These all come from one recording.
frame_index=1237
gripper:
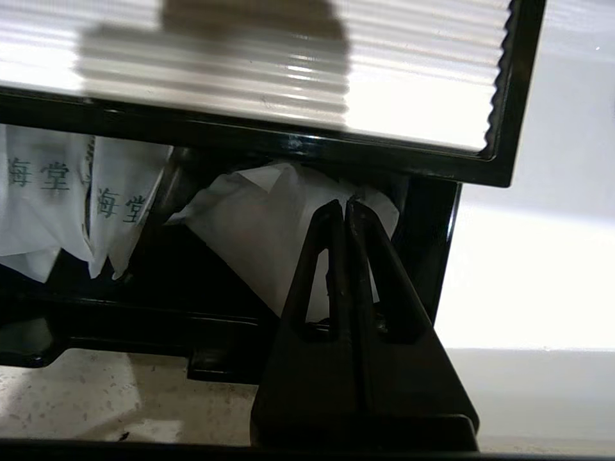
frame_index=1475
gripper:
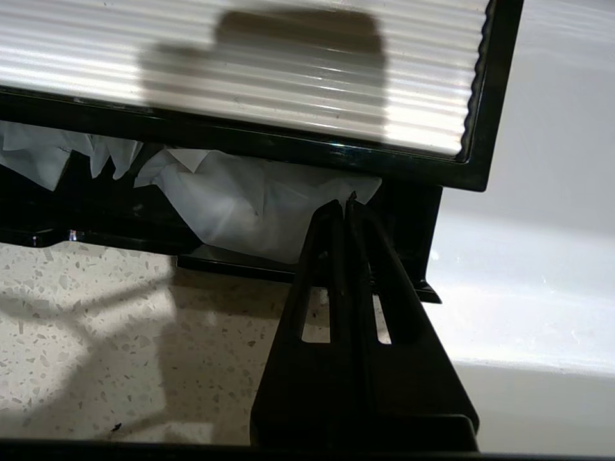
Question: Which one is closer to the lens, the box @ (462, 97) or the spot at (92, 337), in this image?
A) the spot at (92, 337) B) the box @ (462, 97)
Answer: B

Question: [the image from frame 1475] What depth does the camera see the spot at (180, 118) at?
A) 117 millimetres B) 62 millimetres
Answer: A

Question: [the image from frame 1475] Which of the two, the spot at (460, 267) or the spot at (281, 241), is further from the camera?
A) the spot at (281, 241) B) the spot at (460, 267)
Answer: B

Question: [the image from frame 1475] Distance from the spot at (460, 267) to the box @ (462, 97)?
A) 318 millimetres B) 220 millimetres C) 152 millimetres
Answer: B

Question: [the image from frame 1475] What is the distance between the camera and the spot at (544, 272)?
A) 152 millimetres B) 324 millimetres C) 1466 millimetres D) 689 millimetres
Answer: B

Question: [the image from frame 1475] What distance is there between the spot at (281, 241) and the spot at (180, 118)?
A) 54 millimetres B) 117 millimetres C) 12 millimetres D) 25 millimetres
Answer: A

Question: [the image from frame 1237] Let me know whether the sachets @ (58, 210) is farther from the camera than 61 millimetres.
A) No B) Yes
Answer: B

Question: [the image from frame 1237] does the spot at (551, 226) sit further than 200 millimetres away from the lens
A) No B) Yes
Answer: B

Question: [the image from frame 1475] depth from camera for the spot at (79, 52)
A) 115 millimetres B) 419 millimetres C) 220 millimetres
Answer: A

